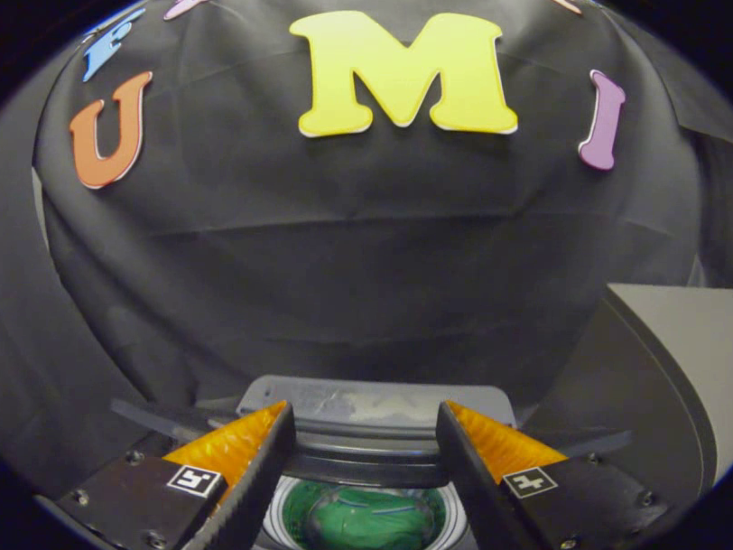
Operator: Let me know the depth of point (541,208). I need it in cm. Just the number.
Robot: 36.3
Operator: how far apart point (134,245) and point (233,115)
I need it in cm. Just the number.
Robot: 31.4
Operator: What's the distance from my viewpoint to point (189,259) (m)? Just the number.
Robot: 0.420
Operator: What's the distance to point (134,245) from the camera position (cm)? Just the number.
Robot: 39.8
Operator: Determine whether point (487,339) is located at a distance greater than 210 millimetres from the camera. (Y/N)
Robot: Y
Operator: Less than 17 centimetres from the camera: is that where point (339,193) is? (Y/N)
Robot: N
